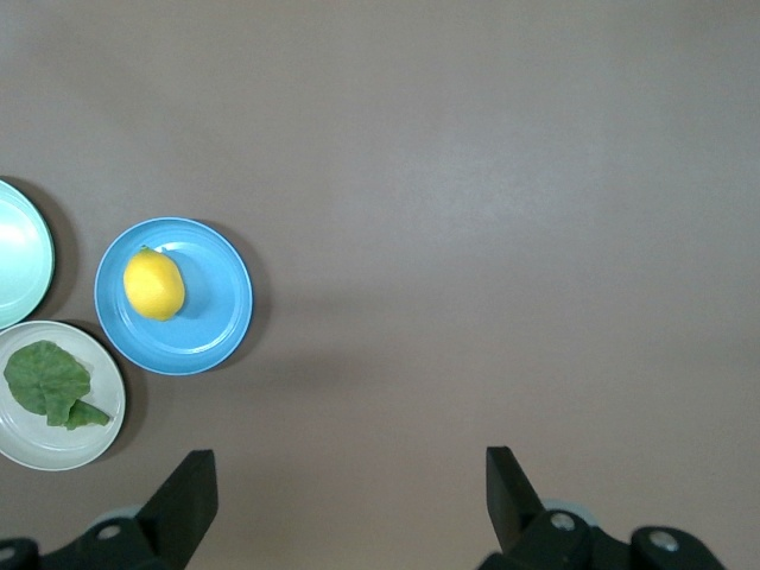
Query: how far between the lemon at <156, 286> and the blue plate at <211, 324>
Result: 3.3 inches
Query: how far between the beige plate at <63, 451> and the lettuce at <48, 382>
Result: 3.7 inches
Query: Length of the lettuce (longest side)?
Result: 5.1 inches
Query: Estimate depth: the lemon.
Result: 20.8 inches
